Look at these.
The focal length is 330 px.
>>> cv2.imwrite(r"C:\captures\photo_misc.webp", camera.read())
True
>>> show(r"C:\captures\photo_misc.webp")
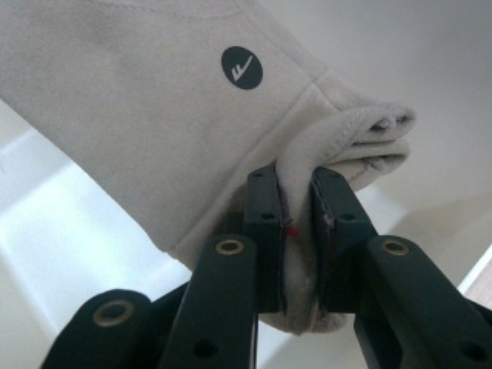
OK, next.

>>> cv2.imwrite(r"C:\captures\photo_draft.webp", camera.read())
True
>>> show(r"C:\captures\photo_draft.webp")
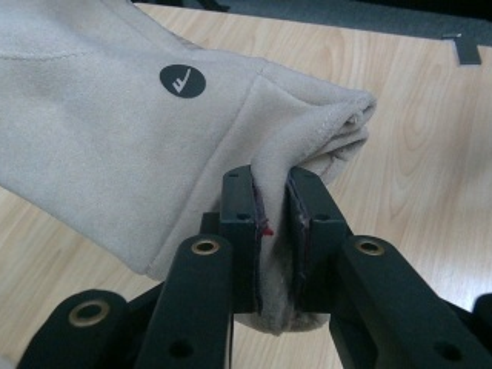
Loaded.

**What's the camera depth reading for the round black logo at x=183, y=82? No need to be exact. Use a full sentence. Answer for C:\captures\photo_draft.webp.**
The round black logo at x=183, y=82 lies at roughly 5 inches from the camera.

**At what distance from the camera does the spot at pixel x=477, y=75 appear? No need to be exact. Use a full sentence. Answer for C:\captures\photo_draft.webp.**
In camera coordinates, the spot at pixel x=477, y=75 has a depth of 14 inches.

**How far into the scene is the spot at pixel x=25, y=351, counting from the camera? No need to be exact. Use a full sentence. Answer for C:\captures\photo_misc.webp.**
From where the picture was taken, the spot at pixel x=25, y=351 is about 7 inches away.

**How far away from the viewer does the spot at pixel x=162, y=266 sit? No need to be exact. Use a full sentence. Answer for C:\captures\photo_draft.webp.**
The distance from the camera to the spot at pixel x=162, y=266 is 4 inches.

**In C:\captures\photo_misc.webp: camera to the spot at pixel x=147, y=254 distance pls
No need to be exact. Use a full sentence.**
The spot at pixel x=147, y=254 is at a depth of 8 inches.

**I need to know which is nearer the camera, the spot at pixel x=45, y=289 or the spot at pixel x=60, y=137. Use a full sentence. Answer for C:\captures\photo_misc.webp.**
Of the spot at pixel x=45, y=289 and the spot at pixel x=60, y=137, the lower depth value goes to the spot at pixel x=60, y=137.

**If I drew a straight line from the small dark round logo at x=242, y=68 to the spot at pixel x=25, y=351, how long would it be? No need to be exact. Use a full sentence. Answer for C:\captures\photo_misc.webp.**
The distance from the small dark round logo at x=242, y=68 to the spot at pixel x=25, y=351 is 7 inches.

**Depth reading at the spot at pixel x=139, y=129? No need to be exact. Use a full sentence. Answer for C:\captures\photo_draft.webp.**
The z-distance from the camera to the spot at pixel x=139, y=129 is 4 inches.

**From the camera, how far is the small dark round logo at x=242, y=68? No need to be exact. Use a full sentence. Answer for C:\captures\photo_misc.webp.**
The distance from the camera to the small dark round logo at x=242, y=68 is 5 inches.

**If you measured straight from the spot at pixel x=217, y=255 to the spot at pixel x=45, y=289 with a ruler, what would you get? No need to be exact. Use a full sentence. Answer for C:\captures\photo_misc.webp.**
The distance separating the spot at pixel x=217, y=255 and the spot at pixel x=45, y=289 is roughly 8 inches.

